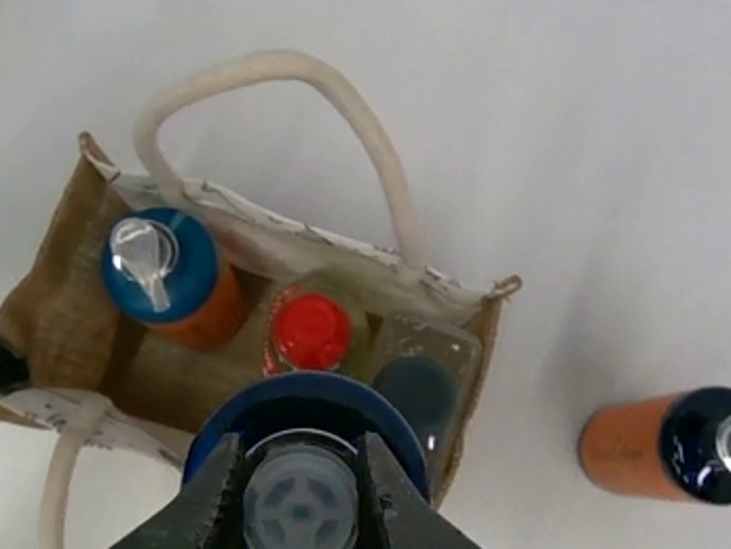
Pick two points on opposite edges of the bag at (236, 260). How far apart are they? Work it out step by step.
Actual span: about 20.6 cm
Edges: (55, 214), (497, 326)
Apparent span = sqrt((497 - 55)^2 + (326 - 214)^2) = 456 px
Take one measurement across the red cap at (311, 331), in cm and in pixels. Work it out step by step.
Actual span: about 3.0 cm
Edges: (271, 327), (349, 336)
Apparent span = sqrt((349 - 271)^2 + (336 - 327)^2) = 79 px
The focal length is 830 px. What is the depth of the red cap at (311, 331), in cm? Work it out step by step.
Distance from the camera = focal length * actual span / apparent span = 830 * 3.0 / 79 = 31.5 cm
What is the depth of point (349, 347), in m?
0.331
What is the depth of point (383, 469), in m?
0.125
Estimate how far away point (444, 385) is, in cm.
34.0
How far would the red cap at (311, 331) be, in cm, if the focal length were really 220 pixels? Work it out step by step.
Distance from the camera = focal length * actual span / apparent span = 220 * 3.0 / 79 = 8.4 cm
